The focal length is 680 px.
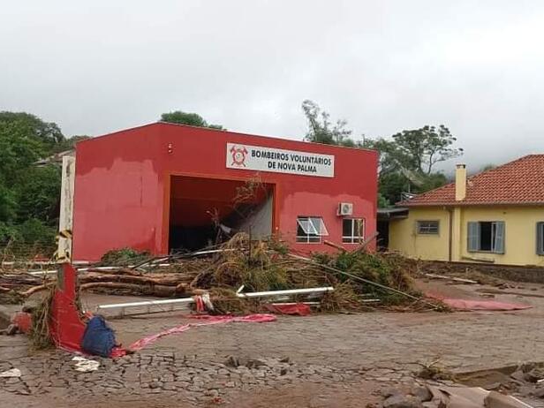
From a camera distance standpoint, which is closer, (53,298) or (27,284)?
(53,298)

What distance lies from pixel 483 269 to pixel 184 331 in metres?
18.6

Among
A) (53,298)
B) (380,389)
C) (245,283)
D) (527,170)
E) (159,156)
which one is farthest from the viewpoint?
(527,170)

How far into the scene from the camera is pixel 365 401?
620 centimetres

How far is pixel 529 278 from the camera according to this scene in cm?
2402

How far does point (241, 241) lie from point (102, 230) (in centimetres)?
997

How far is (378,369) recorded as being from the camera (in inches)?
300

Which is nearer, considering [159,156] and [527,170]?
[159,156]

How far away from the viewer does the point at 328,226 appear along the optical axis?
24.6 metres

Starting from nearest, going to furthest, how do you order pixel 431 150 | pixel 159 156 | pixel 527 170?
pixel 159 156
pixel 527 170
pixel 431 150

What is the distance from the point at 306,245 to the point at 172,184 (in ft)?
17.6

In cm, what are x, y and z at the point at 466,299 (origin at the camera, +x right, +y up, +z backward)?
(484, -239, -1727)

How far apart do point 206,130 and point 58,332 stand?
46.0 ft

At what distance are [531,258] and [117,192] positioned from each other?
15712mm

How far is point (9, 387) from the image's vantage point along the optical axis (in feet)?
21.6

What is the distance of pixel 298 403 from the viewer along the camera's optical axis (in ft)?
20.1

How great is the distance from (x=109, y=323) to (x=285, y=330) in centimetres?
265

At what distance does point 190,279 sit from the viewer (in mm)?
13772

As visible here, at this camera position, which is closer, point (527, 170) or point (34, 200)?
point (527, 170)

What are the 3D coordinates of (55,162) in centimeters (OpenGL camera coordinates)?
(-1530, 296, -4747)

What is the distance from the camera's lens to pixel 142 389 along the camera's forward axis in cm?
644

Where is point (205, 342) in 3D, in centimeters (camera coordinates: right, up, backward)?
(-87, -181, -888)

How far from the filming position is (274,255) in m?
14.6
